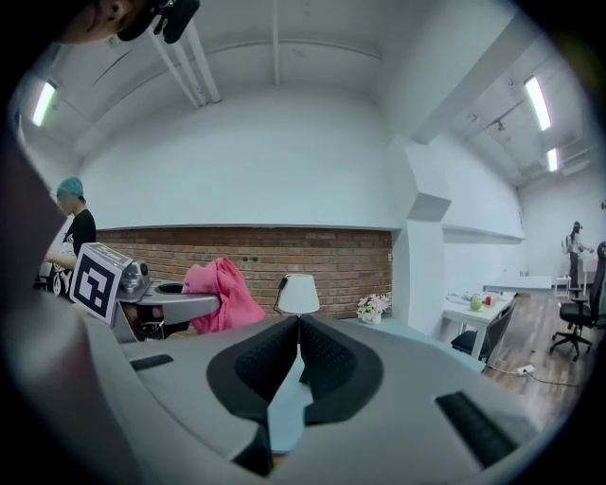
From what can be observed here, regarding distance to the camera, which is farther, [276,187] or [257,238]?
[257,238]

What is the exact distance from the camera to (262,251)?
0.96 m

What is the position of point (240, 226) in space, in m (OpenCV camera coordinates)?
(-0.415, -0.098, 0.905)

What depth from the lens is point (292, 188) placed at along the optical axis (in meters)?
0.88

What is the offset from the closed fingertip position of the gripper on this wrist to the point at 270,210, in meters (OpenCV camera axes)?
(-0.189, -0.242, 0.746)

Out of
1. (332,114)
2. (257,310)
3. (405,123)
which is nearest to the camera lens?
(257,310)

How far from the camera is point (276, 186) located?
87.3 centimetres

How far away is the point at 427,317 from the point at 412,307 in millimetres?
203

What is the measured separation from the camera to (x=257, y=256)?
94.9cm

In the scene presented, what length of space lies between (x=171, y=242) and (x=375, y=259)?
62.97 inches

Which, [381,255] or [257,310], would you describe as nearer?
[257,310]

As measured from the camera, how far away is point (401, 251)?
91.0cm

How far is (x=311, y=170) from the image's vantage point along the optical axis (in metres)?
0.91

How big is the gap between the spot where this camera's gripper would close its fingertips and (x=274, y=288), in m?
0.88

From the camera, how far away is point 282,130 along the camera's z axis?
3.054ft

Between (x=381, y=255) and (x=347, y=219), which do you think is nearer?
(x=347, y=219)

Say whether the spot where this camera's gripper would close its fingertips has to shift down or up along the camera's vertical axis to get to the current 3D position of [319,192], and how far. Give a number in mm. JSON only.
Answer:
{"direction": "up", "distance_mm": 369}

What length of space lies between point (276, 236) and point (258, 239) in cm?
13.3

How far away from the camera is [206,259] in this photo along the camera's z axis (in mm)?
919

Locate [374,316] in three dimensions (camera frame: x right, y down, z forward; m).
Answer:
(0.460, 0.481, 0.794)

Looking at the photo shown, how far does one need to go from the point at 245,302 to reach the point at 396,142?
4.401 ft

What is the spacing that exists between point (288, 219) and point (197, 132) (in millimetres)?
1164

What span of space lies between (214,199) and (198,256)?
436mm

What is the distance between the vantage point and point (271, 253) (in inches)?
37.74

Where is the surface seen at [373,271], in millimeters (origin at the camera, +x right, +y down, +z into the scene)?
(532, 223, 993)

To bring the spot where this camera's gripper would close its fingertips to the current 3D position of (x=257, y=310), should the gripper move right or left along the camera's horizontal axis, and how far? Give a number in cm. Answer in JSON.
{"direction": "left", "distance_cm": 5.8}

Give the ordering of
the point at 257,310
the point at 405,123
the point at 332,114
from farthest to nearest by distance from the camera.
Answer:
the point at 332,114
the point at 405,123
the point at 257,310
